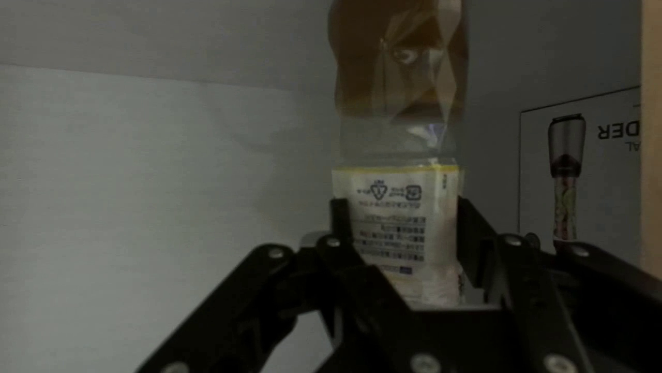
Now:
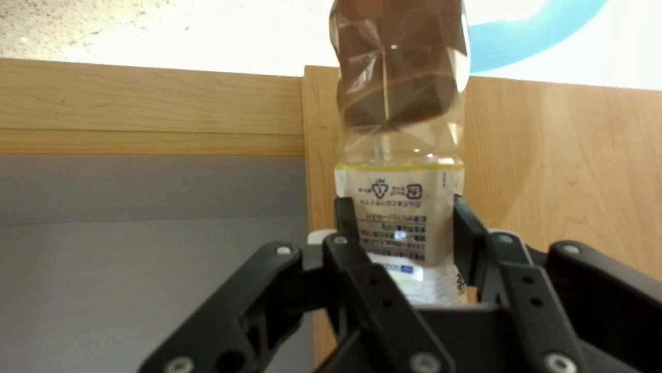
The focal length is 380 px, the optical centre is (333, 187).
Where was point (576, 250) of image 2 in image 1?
on the gripper
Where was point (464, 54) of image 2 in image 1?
moved
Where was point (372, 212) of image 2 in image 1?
moved
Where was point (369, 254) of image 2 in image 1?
moved
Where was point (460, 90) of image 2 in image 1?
moved
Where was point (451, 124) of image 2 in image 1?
moved
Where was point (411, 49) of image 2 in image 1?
moved
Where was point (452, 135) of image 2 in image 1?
moved
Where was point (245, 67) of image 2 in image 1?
out of view
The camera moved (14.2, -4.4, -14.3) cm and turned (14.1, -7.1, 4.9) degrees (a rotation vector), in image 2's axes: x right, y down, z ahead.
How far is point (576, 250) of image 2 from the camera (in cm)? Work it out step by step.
In image 1: it moves with the camera, so can't triangulate
Estimated depth ~ 11.8 cm
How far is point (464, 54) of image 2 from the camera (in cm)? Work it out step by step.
In image 1: it moved, so can't triangulate
Estimated depth ~ 16.3 cm
